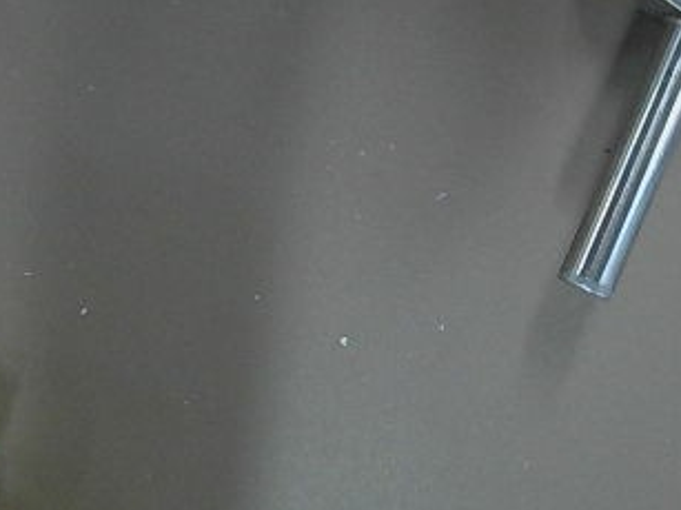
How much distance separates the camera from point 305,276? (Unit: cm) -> Point 305,276 sits about 38.6 cm away.
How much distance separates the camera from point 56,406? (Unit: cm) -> Point 56,406 sits about 39.8 cm away.
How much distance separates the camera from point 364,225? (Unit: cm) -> Point 364,225 sits about 38.2 cm away.
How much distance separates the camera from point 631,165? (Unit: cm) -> Point 631,165 sits about 32.2 cm away.
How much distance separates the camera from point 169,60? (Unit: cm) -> Point 169,60 sits about 37.9 cm away.
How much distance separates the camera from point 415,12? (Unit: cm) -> Point 415,12 sits about 37.1 cm away.
